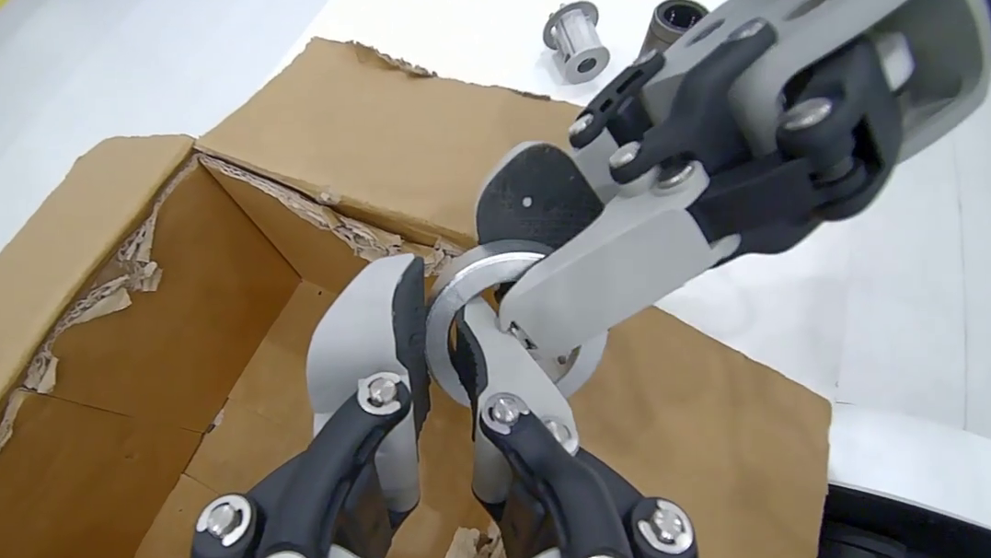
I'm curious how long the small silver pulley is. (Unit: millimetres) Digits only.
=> 77
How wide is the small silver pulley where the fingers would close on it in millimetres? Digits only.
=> 45
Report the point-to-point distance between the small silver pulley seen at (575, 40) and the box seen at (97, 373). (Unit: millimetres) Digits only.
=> 470
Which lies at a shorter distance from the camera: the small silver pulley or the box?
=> box
